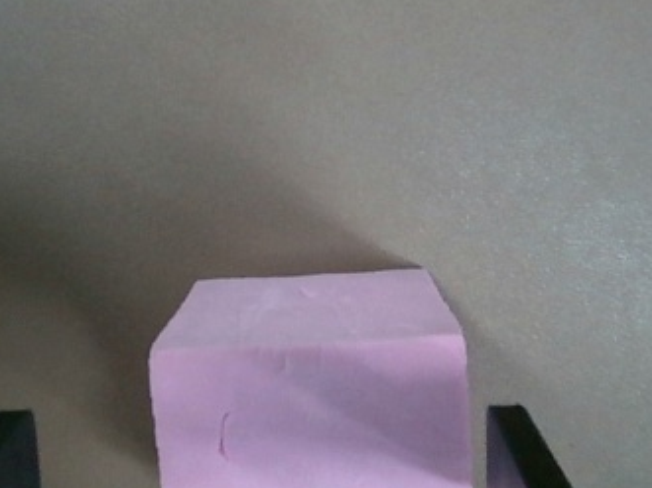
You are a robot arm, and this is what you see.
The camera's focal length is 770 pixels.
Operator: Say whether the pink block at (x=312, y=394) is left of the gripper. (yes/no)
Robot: no
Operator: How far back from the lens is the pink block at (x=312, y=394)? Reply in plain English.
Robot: From where the picture was taken, the pink block at (x=312, y=394) is about 0.149 m away.
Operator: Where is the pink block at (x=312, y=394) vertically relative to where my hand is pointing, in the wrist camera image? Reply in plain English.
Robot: The vertical component of the pink block at (x=312, y=394)'s offset from the gripper axis, in the wrist image, is 0.012 m up.
